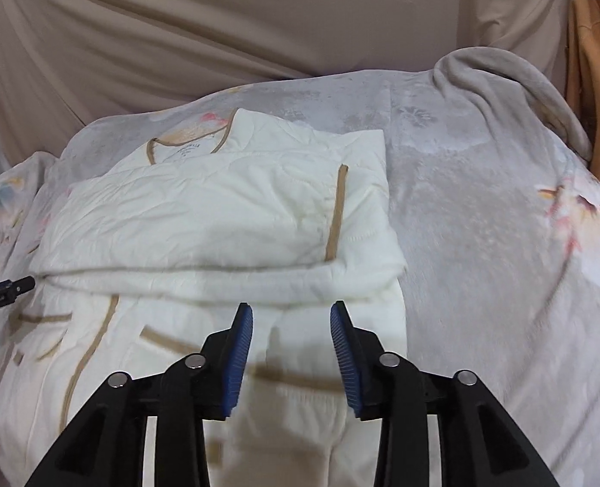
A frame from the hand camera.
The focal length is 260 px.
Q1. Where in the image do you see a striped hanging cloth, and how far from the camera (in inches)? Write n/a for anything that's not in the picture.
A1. n/a

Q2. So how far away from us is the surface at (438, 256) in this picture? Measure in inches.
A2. 8.3

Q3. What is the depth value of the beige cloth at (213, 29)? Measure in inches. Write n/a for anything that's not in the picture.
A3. 14.6

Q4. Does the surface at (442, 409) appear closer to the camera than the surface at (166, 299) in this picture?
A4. Yes.

